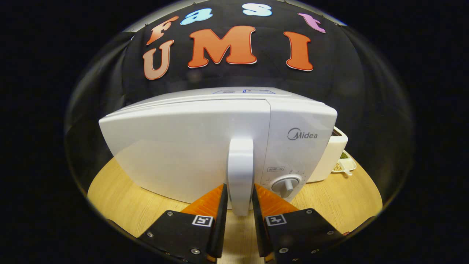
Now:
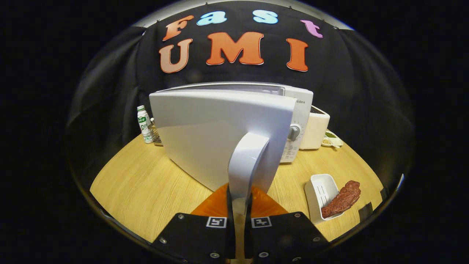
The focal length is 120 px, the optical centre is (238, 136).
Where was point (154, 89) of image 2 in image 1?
[140, 97]
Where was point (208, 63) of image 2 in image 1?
[190, 65]
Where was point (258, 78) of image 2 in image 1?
[250, 80]
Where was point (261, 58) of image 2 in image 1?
[253, 55]
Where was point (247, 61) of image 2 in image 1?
[235, 60]
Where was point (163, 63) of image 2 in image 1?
[147, 69]
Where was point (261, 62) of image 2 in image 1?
[254, 60]
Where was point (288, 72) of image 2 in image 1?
[289, 72]
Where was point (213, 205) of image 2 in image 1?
on the gripper
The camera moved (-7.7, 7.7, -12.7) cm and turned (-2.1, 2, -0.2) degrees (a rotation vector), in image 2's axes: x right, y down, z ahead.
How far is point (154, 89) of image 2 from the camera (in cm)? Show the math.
Same point in image 1: (140, 97)
Lens distortion: too large to triangulate
Depth: about 69.3 cm
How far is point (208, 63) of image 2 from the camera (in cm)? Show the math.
Same point in image 1: (190, 65)
Lens distortion: too large to triangulate
Depth: about 58.6 cm
